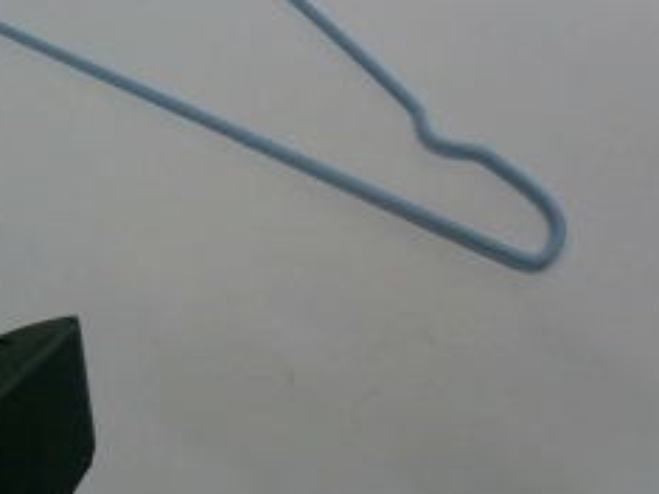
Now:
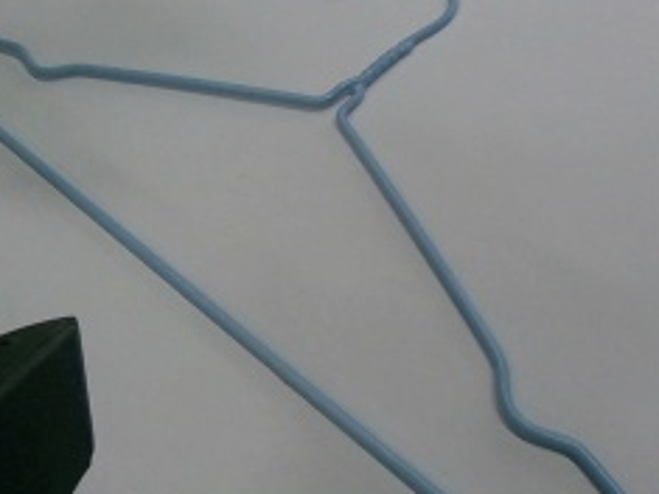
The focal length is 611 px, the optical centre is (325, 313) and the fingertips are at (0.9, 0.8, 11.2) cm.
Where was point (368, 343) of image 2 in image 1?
[313, 114]
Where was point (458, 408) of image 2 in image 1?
[389, 143]
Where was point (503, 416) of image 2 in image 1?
[424, 143]
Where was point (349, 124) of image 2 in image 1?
out of view
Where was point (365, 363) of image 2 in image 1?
[312, 126]
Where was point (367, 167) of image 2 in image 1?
[299, 6]
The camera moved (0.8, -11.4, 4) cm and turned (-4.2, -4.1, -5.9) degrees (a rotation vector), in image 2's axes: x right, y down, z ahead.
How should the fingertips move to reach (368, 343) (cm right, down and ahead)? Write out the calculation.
Same point in image 1: (313, 114)
Lens distortion: small
Without the rotation = (313, 114) rotated by (4.2, 4.1, 5.9) degrees = (380, 65)
Parallax in y = 65 - 343 = -278 px
Pixels from centre = 65 - 313 = -248 px
Depth = (focal length * move down - pixels from centre * move ahead) / parallax = (611 * (-11.4) - (-248) * 4) / (-278) = (-6965.4 - (-992)) / (-278) = -5973.4 / (-278) = 21.5 cm
Right of the camera = (x - centre x) * depth / focal length = (368 - 325) * 21.5 / 611 = 1.5 cm
Down from the camera = (y - centre y) * depth / focal length = (343 - 313) * 21.5 / 611 = 1.1 cm
Offset = (right, down, depth) - fingertips = (1.5, 1.1, 21.5) - (0.9, 0.8, 11.2) = (0.6, 0.3, 10.3) cm
Between the fingers? no
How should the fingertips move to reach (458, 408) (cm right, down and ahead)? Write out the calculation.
Same point in image 1: (389, 143)
Lens distortion: small
Without the rotation = (389, 143) rotated by (4.2, 4.1, 5.9) degrees = (456, 102)
Parallax in y = 102 - 408 = -306 px
Pixels from centre = 102 - 313 = -211 px
Depth = (focal length * move down - pixels from centre * move ahead) / parallax = (611 * (-11.4) - (-211) * 4) / (-306) = (-6965.4 - (-844)) / (-306) = -6121.4 / (-306) = 20.0 cm
Right of the camera = (x - centre x) * depth / focal length = (458 - 325) * 20.0 / 611 = 4.4 cm
Down from the camera = (y - centre y) * depth / focal length = (408 - 313) * 20.0 / 611 = 3.1 cm
Offset = (right, down, depth) - fingertips = (4.4, 3.1, 20.0) - (0.9, 0.8, 11.2) = (3.5, 2.3, 8.8) cm
Between the fingers? no
